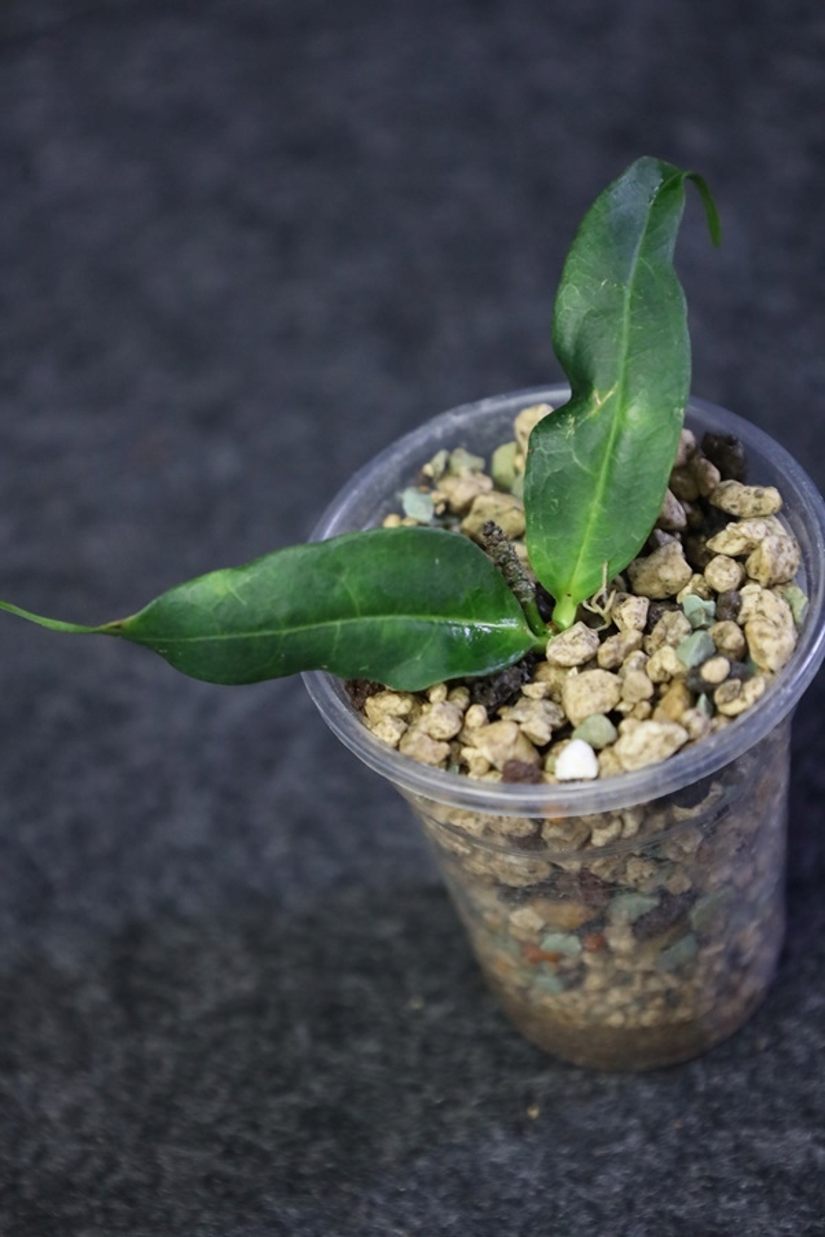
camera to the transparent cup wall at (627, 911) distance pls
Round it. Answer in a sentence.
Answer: The estimated depth of the transparent cup wall at (627, 911) from the camera is 36 centimeters.
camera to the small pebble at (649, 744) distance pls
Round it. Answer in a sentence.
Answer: The estimated depth of the small pebble at (649, 744) from the camera is 34 centimeters.
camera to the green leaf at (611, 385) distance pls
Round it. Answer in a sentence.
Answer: The estimated depth of the green leaf at (611, 385) from the camera is 35 centimeters.
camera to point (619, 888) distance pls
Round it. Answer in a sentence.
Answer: The estimated depth of point (619, 888) from the camera is 36 centimeters.
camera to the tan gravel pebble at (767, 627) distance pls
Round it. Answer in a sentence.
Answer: The estimated depth of the tan gravel pebble at (767, 627) from the camera is 35 centimeters.
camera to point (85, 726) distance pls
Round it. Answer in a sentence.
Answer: The estimated depth of point (85, 726) from the camera is 48 centimeters.
